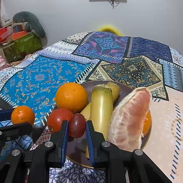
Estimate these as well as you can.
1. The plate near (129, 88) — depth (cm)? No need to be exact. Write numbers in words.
twenty-four centimetres
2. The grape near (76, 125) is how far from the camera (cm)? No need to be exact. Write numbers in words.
eleven centimetres
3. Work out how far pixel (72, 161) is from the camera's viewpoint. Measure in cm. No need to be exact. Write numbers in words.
thirteen centimetres
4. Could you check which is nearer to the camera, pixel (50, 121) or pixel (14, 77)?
pixel (50, 121)
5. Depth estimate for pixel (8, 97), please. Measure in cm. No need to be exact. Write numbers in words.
twenty-five centimetres
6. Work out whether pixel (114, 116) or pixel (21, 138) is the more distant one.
pixel (21, 138)
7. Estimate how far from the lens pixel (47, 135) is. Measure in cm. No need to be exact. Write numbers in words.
eighteen centimetres
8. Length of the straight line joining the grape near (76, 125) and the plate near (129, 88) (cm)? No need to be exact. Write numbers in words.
seventeen centimetres
